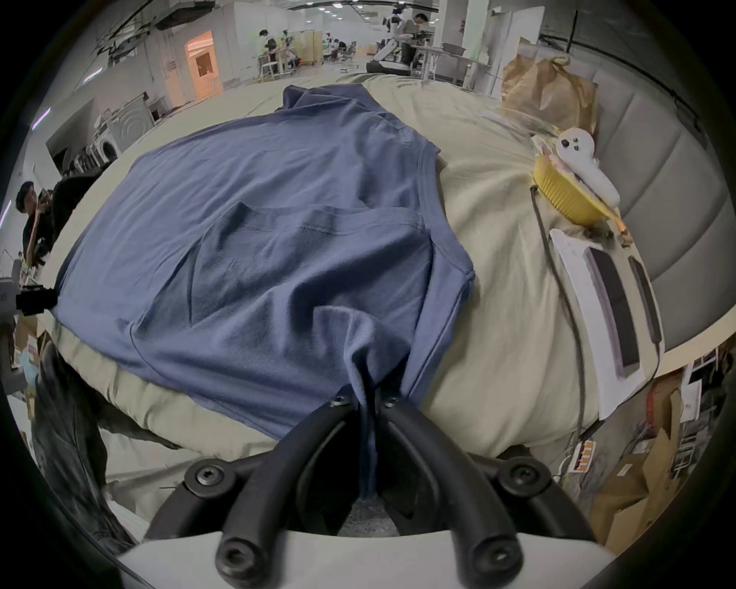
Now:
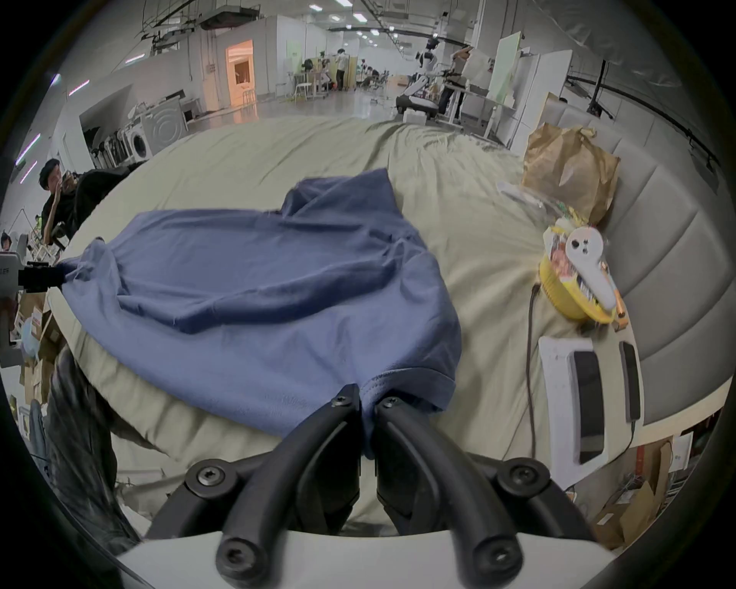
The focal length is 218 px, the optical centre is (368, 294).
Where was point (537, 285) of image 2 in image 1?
[534, 187]
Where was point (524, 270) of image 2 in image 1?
[518, 172]
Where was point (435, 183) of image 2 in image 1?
[411, 108]
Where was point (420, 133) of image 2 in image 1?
[392, 79]
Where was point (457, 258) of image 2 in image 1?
[445, 157]
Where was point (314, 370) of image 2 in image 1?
[286, 254]
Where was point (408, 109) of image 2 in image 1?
[380, 73]
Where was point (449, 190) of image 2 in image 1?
[427, 113]
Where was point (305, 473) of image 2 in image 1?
on the gripper
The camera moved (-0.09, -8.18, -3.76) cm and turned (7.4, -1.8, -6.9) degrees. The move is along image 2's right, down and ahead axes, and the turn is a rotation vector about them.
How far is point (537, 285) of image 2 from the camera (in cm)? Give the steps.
In image 1: (534, 187)
Lens distortion: too large to triangulate
Depth by eye ≈ 27.7 cm
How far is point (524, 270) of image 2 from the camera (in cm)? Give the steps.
In image 1: (518, 172)
Lens distortion: too large to triangulate
Depth by eye ≈ 29.3 cm
